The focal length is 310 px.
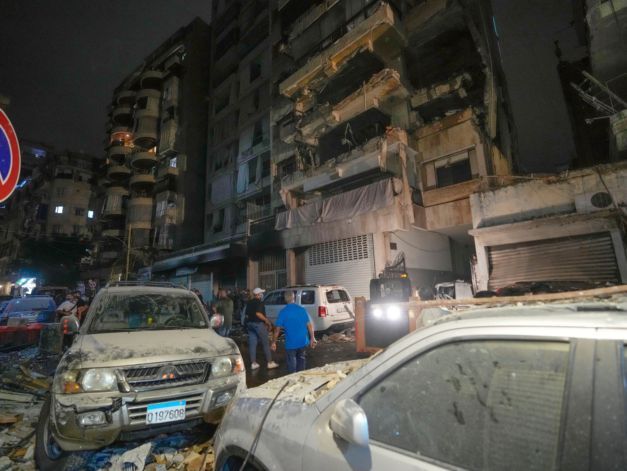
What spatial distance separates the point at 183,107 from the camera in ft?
107

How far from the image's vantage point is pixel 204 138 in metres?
33.9

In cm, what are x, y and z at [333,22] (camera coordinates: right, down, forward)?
(112, -1206, 1782)

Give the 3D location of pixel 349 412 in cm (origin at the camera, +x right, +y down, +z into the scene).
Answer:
(15, 74, 133)

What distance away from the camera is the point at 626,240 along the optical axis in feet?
30.3

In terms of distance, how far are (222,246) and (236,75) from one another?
17.6 metres

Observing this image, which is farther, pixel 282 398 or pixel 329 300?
pixel 329 300

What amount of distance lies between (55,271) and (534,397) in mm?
50885

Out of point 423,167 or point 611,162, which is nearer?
point 611,162

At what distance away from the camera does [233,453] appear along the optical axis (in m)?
1.97

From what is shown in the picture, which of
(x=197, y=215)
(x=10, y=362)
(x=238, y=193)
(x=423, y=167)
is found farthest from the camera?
(x=197, y=215)

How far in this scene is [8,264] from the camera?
42048 millimetres

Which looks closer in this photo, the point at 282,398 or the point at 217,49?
the point at 282,398

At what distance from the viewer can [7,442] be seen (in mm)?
3613

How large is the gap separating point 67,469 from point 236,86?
30777 mm

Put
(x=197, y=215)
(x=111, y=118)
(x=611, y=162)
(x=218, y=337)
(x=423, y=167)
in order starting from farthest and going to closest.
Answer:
1. (x=111, y=118)
2. (x=197, y=215)
3. (x=423, y=167)
4. (x=611, y=162)
5. (x=218, y=337)

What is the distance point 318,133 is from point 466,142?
795cm

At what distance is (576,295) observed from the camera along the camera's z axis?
1362 mm

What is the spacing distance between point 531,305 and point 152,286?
5.37 metres

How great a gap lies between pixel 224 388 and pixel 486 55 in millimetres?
19557

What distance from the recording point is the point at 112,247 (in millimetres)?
39336

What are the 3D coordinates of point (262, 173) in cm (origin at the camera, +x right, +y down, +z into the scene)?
(-405, -493, 2470)

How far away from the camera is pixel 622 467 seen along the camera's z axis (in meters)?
0.91
